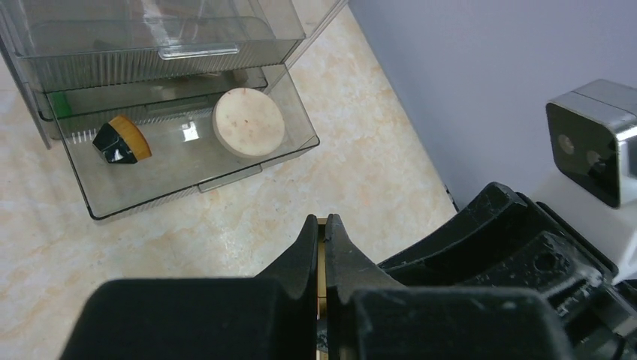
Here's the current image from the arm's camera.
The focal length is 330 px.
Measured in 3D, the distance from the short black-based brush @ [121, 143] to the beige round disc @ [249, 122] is 14 cm.
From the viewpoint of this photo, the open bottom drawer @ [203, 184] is 31 cm away.
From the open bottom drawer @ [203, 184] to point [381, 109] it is 42 cm.
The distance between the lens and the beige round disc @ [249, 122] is 39 cm.
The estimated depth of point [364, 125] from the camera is 59 cm.
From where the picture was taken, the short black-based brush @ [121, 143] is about 29 cm away.
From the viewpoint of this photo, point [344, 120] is 57 cm away.
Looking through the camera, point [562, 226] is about 15 cm away.
